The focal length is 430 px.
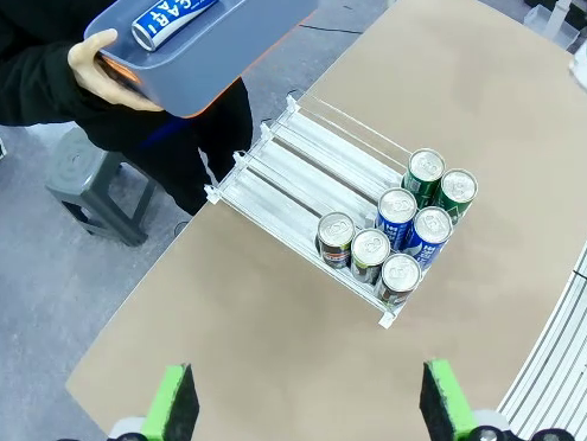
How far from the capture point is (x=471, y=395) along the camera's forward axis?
1.895ft

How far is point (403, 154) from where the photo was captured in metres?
0.734

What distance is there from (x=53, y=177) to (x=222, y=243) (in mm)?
1039

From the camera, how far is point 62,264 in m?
1.720

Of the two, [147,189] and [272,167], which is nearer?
[272,167]

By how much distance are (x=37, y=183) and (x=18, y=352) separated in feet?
2.786

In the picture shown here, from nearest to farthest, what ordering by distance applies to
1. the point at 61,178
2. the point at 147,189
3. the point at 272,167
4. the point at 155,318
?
the point at 155,318 < the point at 272,167 < the point at 61,178 < the point at 147,189

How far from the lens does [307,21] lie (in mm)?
2099

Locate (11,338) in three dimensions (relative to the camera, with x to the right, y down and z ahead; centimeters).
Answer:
(-129.8, 52.3, 160.1)

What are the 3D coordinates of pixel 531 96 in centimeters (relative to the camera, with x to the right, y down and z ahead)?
(48.5, -25.9, 75.5)

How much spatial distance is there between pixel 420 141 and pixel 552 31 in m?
1.408

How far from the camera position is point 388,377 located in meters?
0.605

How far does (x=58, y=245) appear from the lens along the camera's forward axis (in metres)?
1.759

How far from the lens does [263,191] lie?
733 mm

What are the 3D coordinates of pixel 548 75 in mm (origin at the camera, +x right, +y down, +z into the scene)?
(546, -320, 769)

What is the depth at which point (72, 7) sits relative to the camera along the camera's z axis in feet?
1.709

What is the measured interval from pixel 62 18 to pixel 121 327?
512 mm

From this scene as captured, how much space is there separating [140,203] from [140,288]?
3.551 feet

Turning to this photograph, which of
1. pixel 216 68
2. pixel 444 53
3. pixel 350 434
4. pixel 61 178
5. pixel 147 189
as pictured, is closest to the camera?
pixel 216 68

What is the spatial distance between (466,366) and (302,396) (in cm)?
25.8

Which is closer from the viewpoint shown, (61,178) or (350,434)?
(350,434)

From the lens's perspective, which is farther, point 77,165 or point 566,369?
point 77,165

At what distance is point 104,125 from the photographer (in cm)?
74.9
